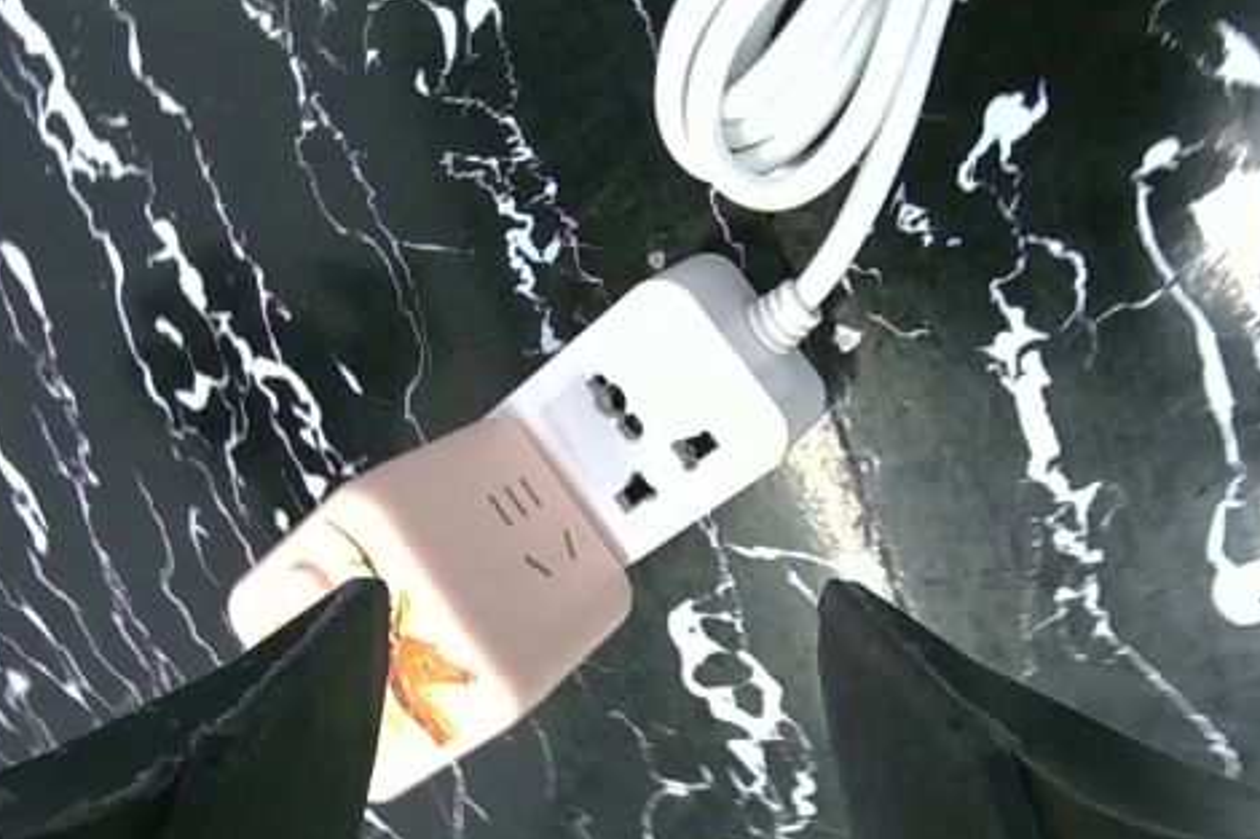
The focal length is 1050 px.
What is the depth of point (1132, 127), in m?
0.203
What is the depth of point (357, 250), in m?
0.287
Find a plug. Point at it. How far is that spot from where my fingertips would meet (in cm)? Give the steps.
Where the fingertips would meet: at (601, 609), depth: about 14.9 cm
Plug: at (666, 408), depth: about 22.9 cm
Forward = object depth - fingertip depth = 22.9 - 14.9 = 8.0 cm
Right of the fingertips: about 1.3 cm
Down from the fingertips: about -3.3 cm
Distance = sqrt(forward^2 + right^2 + down^2) = sqrt(8.0^2 + 1.3^2 + (-3.3)^2) = 8.8 cm
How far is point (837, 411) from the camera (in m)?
0.246
